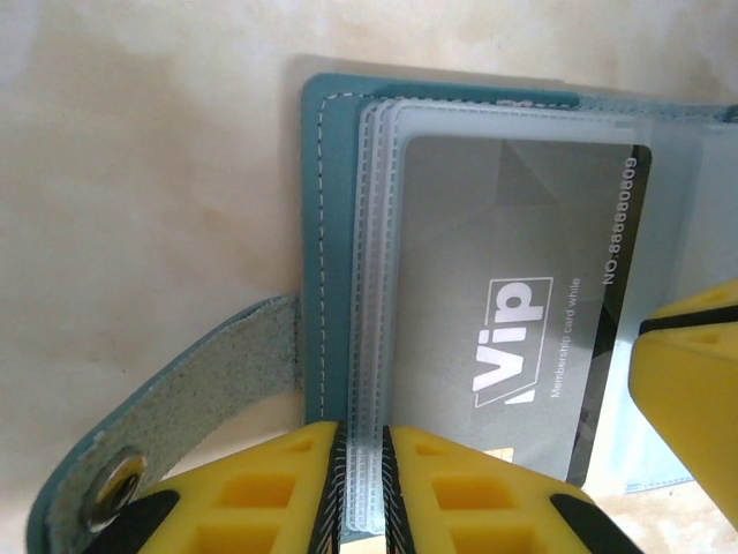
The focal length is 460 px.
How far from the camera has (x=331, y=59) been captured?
83mm

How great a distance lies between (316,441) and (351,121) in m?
0.06

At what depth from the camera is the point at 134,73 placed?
75mm

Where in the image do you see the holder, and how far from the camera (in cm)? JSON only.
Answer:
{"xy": [329, 231], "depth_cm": 8.4}

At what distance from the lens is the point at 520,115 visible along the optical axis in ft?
0.28

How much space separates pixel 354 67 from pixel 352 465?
0.269ft

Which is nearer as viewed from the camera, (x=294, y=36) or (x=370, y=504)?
(x=294, y=36)

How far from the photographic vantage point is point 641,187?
0.10 metres

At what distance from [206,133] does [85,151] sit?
0.02 metres

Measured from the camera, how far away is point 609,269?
98 mm

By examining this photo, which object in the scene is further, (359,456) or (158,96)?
(359,456)

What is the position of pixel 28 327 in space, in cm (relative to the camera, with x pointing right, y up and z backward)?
(-6.0, -0.8, -8.1)

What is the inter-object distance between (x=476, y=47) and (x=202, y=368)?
8.1cm

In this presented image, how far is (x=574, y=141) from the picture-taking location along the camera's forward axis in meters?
0.09

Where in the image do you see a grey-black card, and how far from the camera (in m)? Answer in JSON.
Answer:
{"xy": [519, 347], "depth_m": 0.098}

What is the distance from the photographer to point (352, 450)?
0.10 metres

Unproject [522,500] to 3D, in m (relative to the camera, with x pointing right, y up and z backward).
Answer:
(0.023, -0.031, -0.063)

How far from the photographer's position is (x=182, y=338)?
8.9 centimetres

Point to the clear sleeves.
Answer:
(375, 290)
